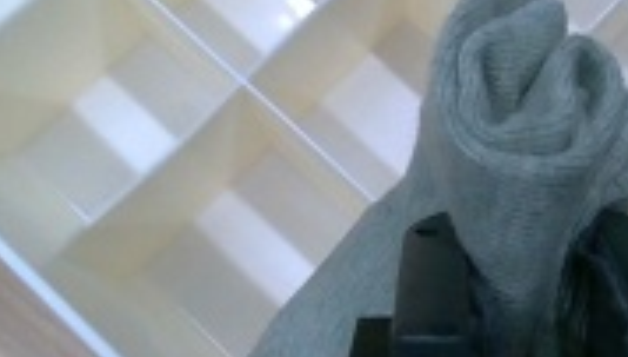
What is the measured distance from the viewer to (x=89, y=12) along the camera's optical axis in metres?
0.243

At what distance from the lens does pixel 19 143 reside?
0.855ft

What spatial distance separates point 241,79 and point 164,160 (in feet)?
0.096

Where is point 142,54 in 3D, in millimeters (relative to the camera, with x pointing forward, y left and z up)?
(267, 54, 40)

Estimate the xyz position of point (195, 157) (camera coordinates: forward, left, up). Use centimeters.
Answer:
(22.2, 3.1, 0.6)

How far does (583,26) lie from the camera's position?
0.820ft

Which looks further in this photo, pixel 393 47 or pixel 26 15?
pixel 393 47

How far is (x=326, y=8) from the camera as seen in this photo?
0.223 metres

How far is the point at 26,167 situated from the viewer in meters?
0.261

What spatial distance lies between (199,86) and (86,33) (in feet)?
0.119

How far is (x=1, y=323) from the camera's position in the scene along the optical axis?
25.0 centimetres

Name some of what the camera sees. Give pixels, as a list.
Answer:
- rolled grey knit sock (534, 146)

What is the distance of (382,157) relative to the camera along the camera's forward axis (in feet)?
0.812

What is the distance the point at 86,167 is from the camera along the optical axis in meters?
0.260

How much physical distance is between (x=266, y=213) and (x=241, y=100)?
44 mm

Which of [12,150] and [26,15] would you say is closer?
[26,15]

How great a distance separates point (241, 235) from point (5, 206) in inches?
2.56
